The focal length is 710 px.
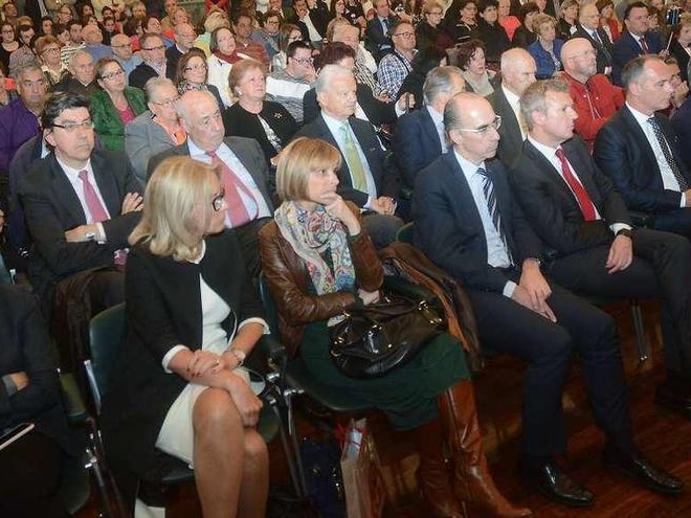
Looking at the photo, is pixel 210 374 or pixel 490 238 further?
pixel 490 238

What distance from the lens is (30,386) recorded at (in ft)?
7.18

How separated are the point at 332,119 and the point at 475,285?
62.1 inches

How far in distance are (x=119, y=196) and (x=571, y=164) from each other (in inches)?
83.1

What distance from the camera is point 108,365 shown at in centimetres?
238

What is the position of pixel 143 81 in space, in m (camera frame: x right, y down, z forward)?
(-1.76, -1.56, 6.21)

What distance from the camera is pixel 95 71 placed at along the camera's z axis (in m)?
5.22

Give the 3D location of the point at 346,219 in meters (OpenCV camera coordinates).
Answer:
(0.00, -0.15, 2.66)

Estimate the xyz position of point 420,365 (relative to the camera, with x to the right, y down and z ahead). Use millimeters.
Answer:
(256, 366, 2454)

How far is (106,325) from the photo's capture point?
2378mm

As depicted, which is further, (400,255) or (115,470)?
(400,255)

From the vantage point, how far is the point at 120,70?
16.3ft

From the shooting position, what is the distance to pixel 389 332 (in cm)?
245

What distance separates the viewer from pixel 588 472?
2641mm

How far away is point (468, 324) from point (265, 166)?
1.61 meters

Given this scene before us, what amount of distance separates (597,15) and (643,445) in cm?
561

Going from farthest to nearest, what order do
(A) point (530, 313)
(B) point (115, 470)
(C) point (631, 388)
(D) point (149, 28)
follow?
(D) point (149, 28)
(C) point (631, 388)
(A) point (530, 313)
(B) point (115, 470)

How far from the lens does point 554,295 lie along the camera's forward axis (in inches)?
112

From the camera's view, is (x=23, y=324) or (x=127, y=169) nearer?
(x=23, y=324)

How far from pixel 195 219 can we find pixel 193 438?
70cm

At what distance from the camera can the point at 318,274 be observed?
2.60 m

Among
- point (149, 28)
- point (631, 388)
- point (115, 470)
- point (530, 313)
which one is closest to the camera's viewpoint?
point (115, 470)

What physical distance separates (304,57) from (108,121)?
1.56 metres
